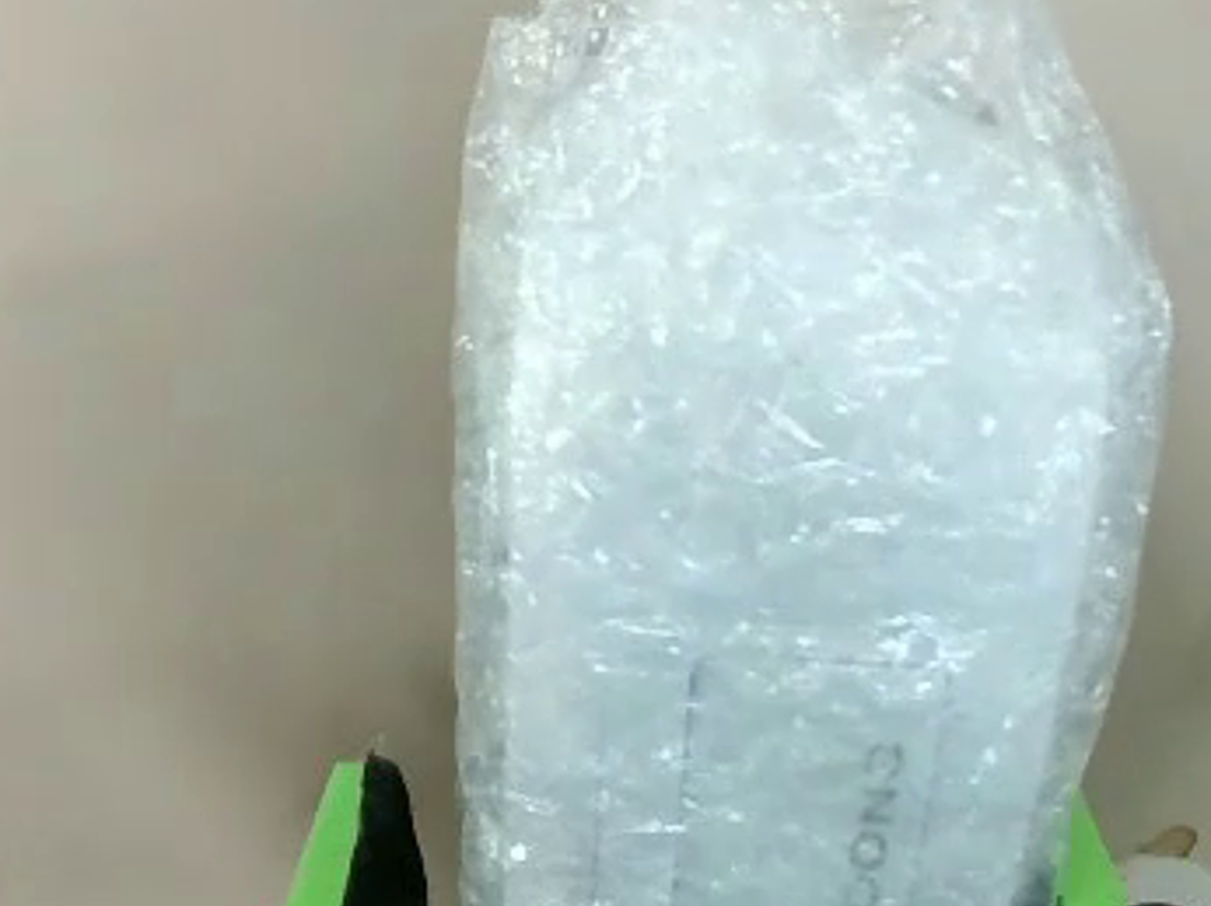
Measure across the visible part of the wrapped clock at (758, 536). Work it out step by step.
True size ~ 5.5 cm
Opposite edges: (456, 536), (1142, 536)
Size in pixels = 1142 - 456 = 686 px
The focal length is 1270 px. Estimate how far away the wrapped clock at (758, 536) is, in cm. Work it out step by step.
Depth = focal length * true size / size in pixels = 1270 * 5.5 / 686 = 10.2 cm
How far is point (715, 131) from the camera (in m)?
0.089
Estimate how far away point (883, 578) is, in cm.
9.5
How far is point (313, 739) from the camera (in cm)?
19.7
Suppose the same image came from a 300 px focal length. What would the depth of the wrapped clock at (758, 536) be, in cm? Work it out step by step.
Depth = focal length * true size / size in pixels = 300 * 5.5 / 686 = 2.4 cm
